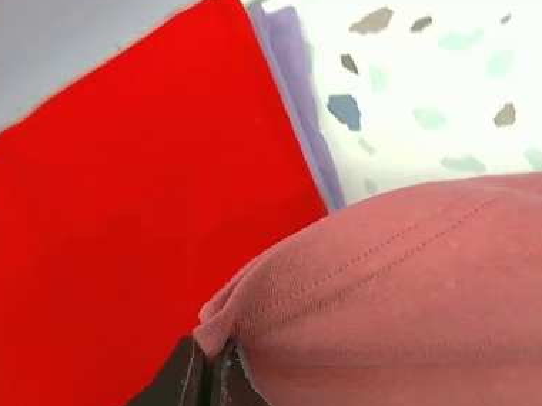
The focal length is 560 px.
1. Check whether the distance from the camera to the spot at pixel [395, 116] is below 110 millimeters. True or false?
False
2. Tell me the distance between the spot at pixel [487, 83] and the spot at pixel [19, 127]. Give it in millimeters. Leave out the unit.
220
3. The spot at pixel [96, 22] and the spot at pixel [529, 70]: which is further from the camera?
spot at pixel [96, 22]
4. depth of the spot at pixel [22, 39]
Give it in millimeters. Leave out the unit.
296
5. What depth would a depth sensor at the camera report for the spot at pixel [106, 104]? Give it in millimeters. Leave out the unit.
258
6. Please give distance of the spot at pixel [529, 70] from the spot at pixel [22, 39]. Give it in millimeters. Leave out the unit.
248
